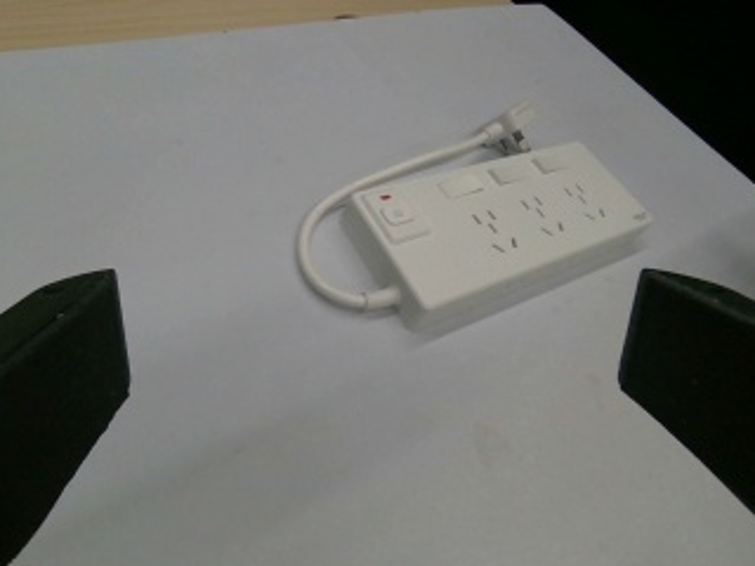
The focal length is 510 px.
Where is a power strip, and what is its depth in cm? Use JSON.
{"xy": [473, 234], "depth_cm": 31.1}
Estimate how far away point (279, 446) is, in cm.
23.8
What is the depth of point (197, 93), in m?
0.356
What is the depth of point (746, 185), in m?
0.481
